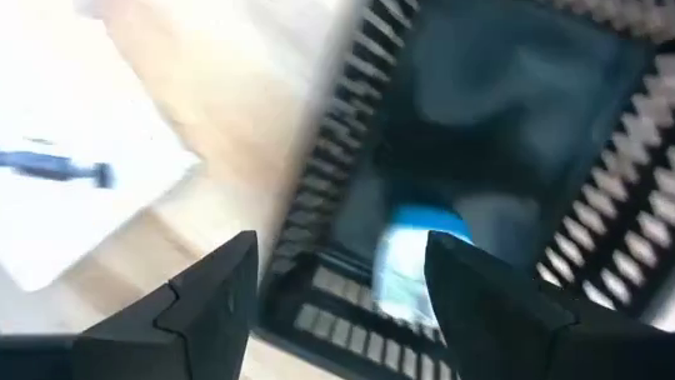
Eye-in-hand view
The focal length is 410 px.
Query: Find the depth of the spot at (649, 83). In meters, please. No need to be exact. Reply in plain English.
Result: The depth of the spot at (649, 83) is 0.16m.
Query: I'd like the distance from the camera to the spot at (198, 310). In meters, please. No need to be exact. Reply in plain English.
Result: The range from the camera to the spot at (198, 310) is 0.06m.
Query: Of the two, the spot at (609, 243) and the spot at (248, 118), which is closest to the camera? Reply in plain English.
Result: Of the spot at (609, 243) and the spot at (248, 118), the shallower in depth is the spot at (609, 243).
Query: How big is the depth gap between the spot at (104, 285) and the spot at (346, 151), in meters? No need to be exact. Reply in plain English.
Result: The camera's distance to the spot at (104, 285) is greater than its distance to the spot at (346, 151) by 0.06m.
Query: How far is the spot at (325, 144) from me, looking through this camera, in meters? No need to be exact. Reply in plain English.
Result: The distance between the lens and the spot at (325, 144) is 0.14m.
